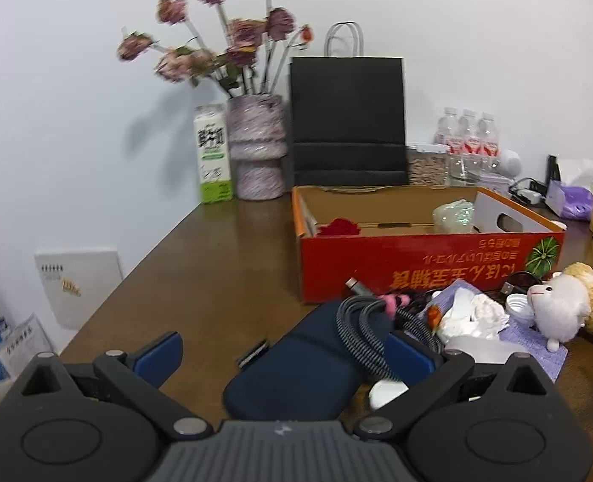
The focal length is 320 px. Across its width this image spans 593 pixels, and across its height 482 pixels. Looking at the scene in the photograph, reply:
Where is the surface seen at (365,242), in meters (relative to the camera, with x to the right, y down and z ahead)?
(0.061, 0.001, 0.273)

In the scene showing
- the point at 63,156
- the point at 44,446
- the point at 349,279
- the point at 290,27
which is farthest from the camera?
the point at 63,156

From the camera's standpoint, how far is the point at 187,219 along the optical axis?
617 mm

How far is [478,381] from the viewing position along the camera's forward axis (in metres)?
0.080

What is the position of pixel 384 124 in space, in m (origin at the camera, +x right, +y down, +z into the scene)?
(0.197, -0.260, 0.656)

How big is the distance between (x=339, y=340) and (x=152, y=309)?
21.2 cm

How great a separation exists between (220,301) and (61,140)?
2.919 feet

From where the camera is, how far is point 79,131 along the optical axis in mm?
765

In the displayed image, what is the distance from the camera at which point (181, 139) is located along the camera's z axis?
0.783 metres

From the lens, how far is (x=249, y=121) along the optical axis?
652mm

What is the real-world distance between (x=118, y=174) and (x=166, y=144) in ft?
0.597

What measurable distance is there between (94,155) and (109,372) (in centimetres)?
95.5

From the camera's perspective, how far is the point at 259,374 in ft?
0.619

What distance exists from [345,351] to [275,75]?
707mm

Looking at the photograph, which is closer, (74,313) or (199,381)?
(199,381)

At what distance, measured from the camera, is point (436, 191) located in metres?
0.493

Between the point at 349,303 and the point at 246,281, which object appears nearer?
the point at 349,303

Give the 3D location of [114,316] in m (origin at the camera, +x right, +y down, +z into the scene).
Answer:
(-0.198, 0.080, 0.299)

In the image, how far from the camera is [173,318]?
29.7 cm

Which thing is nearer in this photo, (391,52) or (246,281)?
(246,281)

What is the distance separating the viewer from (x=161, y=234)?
88.2cm

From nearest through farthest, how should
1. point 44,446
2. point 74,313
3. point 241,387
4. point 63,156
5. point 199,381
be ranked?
point 44,446 → point 241,387 → point 199,381 → point 63,156 → point 74,313

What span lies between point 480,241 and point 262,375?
9.37 inches
